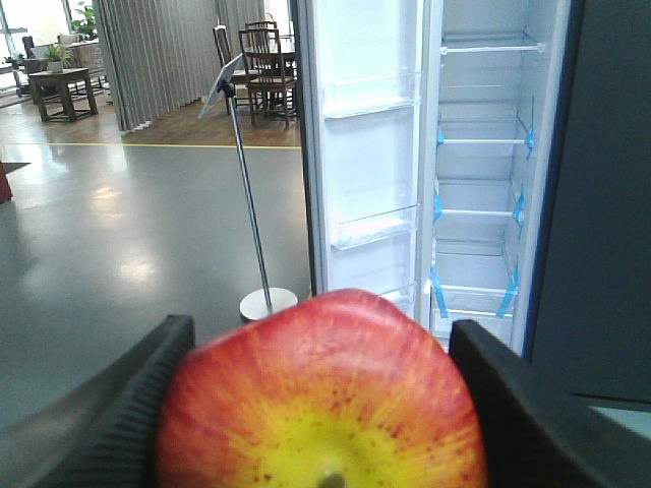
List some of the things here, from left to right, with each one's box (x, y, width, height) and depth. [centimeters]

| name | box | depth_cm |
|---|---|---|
| metal sign stand | [199, 55, 99, 265] | 236.9 |
| open refrigerator | [294, 0, 279, 352] | 149.8 |

